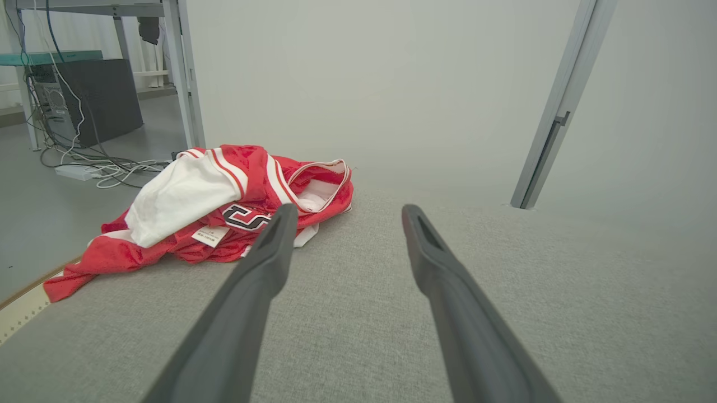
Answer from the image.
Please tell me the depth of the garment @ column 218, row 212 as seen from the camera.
Around 29.2 cm.
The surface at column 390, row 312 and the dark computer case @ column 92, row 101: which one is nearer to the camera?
The surface at column 390, row 312.
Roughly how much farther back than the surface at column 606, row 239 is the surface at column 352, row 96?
Around 35.4 cm.
